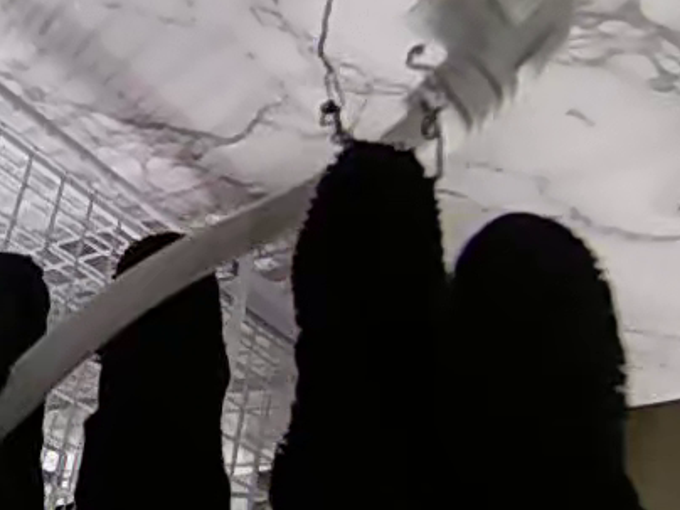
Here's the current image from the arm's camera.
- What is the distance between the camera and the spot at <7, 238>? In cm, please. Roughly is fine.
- 35 centimeters
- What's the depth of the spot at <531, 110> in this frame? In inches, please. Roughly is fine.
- 11 inches
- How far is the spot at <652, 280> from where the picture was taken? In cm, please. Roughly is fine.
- 35 centimeters
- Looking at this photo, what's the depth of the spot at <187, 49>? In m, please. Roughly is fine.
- 0.26 meters
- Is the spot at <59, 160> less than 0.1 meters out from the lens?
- No
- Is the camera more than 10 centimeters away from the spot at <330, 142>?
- Yes
